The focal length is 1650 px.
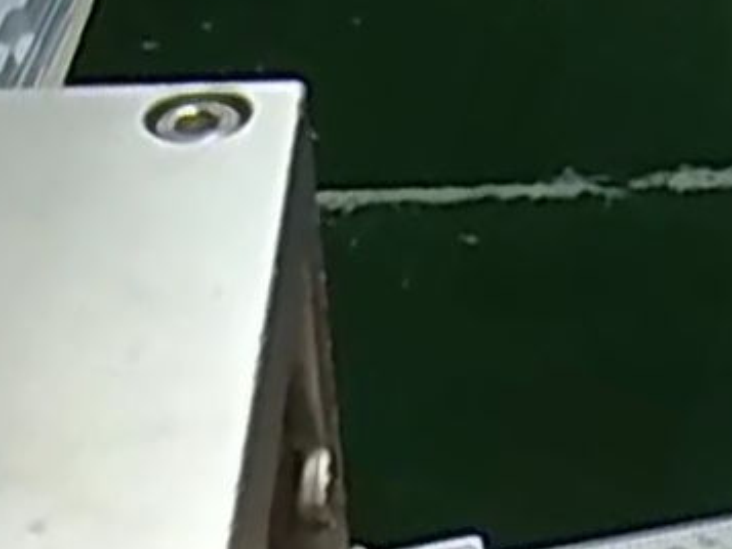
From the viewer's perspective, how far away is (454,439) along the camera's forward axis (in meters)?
0.547

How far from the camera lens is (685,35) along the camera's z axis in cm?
67.1

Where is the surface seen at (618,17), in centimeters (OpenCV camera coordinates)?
(10.6, -10.8, 68.5)

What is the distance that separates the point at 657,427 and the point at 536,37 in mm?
213

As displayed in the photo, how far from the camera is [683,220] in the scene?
0.566 metres

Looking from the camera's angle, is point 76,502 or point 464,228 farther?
point 464,228

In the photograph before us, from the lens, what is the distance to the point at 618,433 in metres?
0.535

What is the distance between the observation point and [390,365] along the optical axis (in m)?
0.545

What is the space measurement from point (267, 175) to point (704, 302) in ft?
1.365

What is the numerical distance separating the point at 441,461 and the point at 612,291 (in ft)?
0.263

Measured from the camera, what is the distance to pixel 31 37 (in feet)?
2.122

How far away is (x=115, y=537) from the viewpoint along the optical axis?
0.113m

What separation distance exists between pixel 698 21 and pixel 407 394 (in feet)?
0.756

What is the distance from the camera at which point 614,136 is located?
2.178ft

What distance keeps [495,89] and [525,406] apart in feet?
0.598

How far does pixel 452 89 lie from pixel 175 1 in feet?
0.422

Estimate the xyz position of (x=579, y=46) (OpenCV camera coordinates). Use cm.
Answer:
(8.9, -9.5, 67.9)

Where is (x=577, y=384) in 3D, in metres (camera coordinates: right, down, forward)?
(0.069, 0.036, 0.537)

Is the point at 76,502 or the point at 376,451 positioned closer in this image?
the point at 76,502

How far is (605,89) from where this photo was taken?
2.176 feet

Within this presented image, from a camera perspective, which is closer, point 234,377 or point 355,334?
point 234,377
